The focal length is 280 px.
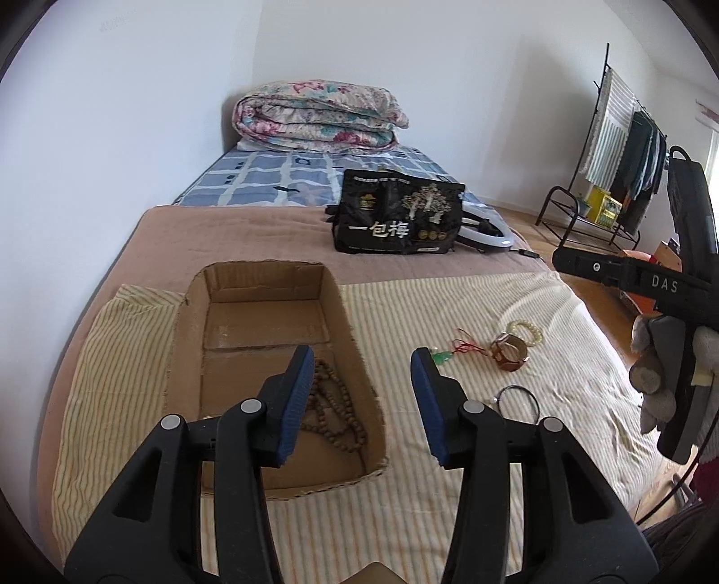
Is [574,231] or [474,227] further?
[574,231]

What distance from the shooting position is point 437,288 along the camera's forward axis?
1.463ft

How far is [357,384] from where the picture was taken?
0.815ft

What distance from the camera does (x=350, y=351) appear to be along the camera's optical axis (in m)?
0.266

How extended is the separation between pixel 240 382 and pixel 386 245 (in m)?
0.343

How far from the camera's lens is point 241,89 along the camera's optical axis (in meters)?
1.022

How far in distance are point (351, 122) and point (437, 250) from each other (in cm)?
79.4

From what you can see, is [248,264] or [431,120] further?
[431,120]

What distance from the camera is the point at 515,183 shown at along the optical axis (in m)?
1.824

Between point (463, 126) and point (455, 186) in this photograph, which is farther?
point (463, 126)

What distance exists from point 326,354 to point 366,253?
24.2 centimetres

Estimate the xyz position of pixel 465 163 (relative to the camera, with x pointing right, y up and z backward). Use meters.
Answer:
(0.726, 0.830, -1.701)

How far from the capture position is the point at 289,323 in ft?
1.092

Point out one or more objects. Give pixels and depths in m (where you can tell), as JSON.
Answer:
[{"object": "brown bracelet", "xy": [510, 355]}, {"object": "folded floral quilt", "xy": [314, 117], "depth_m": 0.979}, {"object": "thin dark ring", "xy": [517, 402]}, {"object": "open cardboard box", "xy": [269, 288], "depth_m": 0.348}, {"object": "black snack bag", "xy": [397, 220], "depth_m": 0.479}, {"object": "pale bead bracelet", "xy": [528, 330]}]

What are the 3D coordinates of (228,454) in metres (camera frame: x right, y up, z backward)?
(-0.034, -0.044, -0.055)

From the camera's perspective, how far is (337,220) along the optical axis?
46.0 centimetres

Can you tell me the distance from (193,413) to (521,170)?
2316mm

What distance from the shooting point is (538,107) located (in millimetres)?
1419
